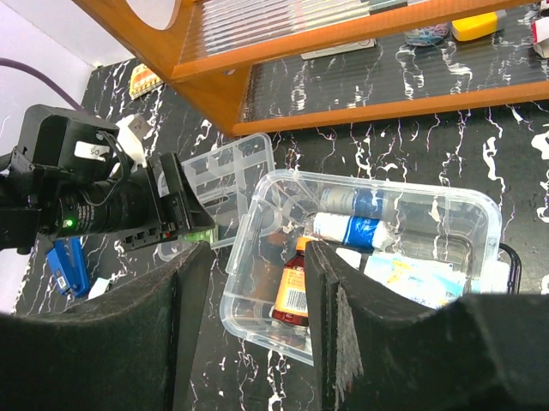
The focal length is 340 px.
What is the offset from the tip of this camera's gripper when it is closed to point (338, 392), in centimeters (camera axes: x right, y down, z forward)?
(2.4, 3.0, -6.5)

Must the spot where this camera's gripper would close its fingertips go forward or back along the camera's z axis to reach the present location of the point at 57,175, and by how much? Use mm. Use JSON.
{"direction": "forward", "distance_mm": 137}

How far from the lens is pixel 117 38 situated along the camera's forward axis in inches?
13.58

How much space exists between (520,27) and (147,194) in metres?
0.484

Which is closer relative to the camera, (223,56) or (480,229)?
(480,229)

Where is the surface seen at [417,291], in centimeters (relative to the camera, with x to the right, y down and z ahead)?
(13.9, 8.1, 32.8)

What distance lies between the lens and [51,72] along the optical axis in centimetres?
75.6

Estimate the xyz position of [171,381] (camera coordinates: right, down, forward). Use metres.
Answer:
(-0.028, 0.047, 0.090)

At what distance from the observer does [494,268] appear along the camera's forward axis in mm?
242

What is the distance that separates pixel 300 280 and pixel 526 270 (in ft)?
0.736

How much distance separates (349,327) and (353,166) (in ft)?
1.268

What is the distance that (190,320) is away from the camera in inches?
4.32

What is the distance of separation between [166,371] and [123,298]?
2.3 centimetres

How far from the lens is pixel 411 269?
1.110 feet

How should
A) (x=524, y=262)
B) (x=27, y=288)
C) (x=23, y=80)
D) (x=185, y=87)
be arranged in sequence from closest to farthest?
(x=524, y=262) < (x=185, y=87) < (x=27, y=288) < (x=23, y=80)

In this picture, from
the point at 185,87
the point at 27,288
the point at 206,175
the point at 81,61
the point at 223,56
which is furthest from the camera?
the point at 81,61

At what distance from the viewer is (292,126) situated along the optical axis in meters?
0.477

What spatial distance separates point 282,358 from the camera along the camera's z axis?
402 mm

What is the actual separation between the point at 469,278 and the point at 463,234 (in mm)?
46

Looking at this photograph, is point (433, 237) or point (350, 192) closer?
point (350, 192)

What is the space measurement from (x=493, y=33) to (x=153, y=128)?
55.5 centimetres

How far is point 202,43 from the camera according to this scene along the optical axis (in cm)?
41.2

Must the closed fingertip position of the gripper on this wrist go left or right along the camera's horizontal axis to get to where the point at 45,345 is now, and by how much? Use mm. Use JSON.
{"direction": "left", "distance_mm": 22}

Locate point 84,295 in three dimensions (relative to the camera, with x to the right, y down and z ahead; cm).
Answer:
(-33.1, 15.2, 58.1)

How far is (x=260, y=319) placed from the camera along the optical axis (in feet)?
1.195

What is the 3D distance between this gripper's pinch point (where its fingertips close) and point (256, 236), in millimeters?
199

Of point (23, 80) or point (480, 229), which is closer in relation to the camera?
point (480, 229)
